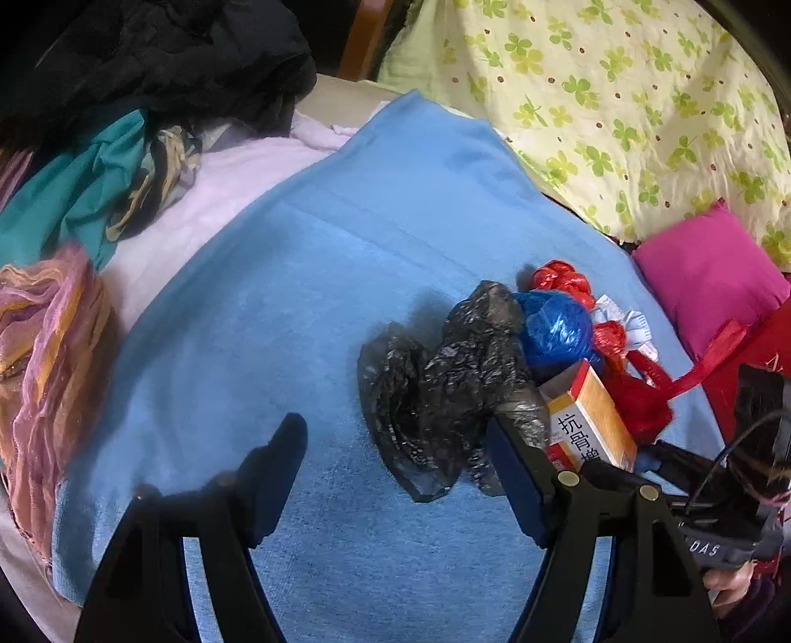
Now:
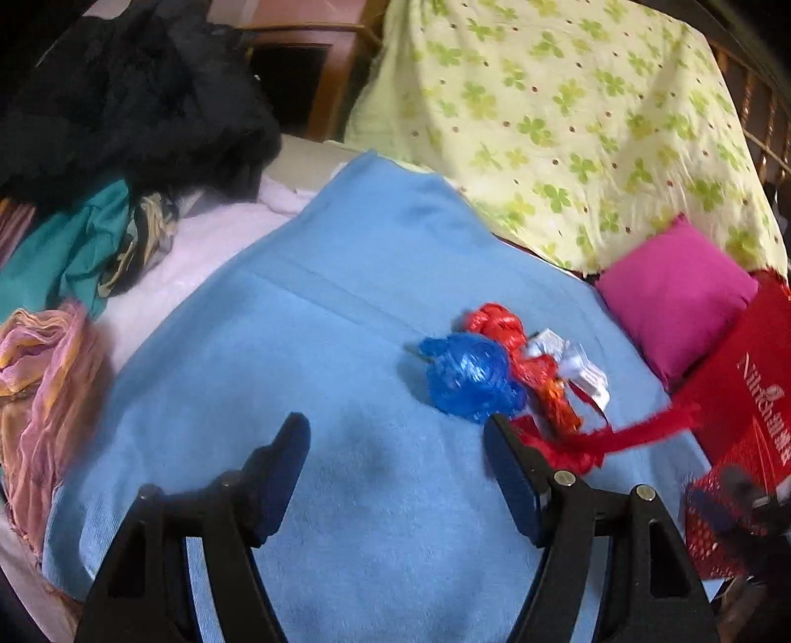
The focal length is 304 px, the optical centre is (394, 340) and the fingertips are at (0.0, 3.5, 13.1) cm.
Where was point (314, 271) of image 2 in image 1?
[366, 209]
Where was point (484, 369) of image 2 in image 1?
[575, 331]
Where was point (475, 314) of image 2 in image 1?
[543, 271]
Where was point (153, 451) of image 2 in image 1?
[176, 428]
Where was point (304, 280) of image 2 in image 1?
[357, 217]
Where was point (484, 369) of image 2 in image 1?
[575, 332]
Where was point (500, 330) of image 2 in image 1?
[572, 291]
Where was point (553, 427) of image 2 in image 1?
[619, 400]
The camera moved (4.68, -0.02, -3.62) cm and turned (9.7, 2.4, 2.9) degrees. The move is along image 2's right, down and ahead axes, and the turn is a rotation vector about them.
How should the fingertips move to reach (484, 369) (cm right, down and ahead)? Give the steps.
In image 1: (575, 331)
Lens distortion: too large to triangulate
Depth ≈ 21.6 cm
Right of the camera ≈ 6.6 cm
Down from the camera ≈ 2.1 cm
Offset = (right, down, depth) - fingertips = (6.6, 2.1, 21.6) - (0.0, 3.5, 13.1) = (6.6, -1.4, 8.5) cm
Between the fingers? no
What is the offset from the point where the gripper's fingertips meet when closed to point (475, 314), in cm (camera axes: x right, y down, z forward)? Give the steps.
In image 1: (543, 271)
Lens distortion: too large to triangulate
Depth ≈ 31.4 cm
Right of the camera ≈ 8.6 cm
Down from the camera ≈ -2.7 cm
Offset = (right, down, depth) - fingertips = (8.6, -2.7, 31.4) - (0.0, 3.5, 13.1) = (8.6, -6.2, 18.3) cm
Between the fingers? no
